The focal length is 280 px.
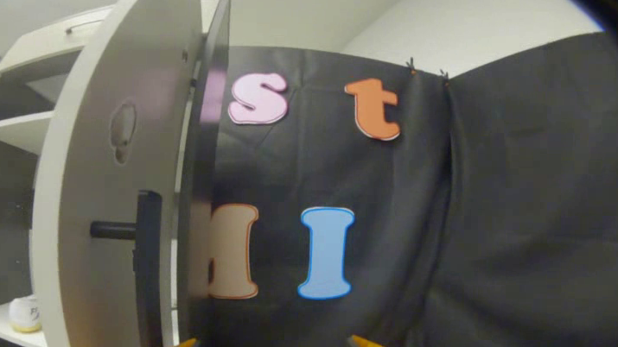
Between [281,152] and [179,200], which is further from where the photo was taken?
[281,152]

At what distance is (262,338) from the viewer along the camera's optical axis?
2.264 feet

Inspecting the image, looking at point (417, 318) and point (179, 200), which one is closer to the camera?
point (179, 200)

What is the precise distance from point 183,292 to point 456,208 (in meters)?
0.883

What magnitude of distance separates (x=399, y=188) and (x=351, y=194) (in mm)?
172

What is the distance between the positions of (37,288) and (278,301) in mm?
759

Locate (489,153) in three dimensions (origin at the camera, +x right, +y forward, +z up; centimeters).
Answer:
(59.4, 77.5, 11.0)

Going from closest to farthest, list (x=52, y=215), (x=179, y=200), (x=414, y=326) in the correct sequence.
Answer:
(x=52, y=215), (x=179, y=200), (x=414, y=326)

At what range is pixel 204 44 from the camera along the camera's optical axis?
39.4 centimetres

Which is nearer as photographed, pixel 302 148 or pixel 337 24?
pixel 302 148

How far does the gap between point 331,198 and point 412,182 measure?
0.287m

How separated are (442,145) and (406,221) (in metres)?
0.354

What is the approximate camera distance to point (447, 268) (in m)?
0.806

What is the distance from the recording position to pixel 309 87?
0.925 meters

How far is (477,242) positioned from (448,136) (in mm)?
441

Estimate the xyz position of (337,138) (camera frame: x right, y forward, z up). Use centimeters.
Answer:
(9.3, 88.5, 12.9)

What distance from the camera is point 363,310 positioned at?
0.757 metres

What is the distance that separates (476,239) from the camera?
0.738 m

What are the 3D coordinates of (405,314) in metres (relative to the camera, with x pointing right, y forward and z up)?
(0.361, 0.811, -0.534)

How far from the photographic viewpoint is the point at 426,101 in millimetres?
979

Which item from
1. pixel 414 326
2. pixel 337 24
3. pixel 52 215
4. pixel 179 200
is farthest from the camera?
pixel 337 24

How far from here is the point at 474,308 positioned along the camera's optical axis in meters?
0.639

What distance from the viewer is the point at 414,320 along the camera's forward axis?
820 millimetres
